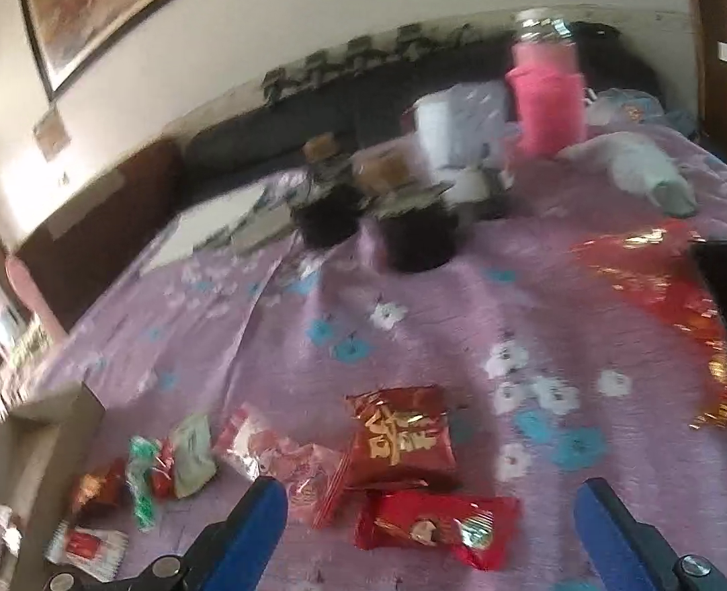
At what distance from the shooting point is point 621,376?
0.18 m

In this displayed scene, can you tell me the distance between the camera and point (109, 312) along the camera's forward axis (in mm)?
527

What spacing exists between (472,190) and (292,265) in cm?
18.5

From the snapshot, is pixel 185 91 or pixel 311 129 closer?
pixel 311 129

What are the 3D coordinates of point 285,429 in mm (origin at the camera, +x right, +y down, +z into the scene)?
(-48, 78, 237)

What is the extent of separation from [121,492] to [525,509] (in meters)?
0.27

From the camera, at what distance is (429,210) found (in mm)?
302

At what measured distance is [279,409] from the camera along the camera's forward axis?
25.3 centimetres

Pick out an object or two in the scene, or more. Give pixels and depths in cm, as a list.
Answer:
- white cup (443,124): 35.2 cm
- pink packet (305,470): 19.5 cm
- red gold-lettered bag (402,437): 18.3 cm
- pink bottle (547,101): 38.4 cm
- long red pack (436,528): 14.3 cm

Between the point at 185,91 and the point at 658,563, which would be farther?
the point at 185,91

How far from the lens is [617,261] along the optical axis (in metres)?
0.21

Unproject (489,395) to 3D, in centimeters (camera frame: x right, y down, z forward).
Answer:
(6.4, 5.0, 19.8)

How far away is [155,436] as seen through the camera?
0.903ft

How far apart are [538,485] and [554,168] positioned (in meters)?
0.35

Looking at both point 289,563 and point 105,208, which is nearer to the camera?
point 289,563

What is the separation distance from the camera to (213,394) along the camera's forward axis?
28.8 cm

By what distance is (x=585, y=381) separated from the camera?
0.620 feet

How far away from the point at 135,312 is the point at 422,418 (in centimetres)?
43.8
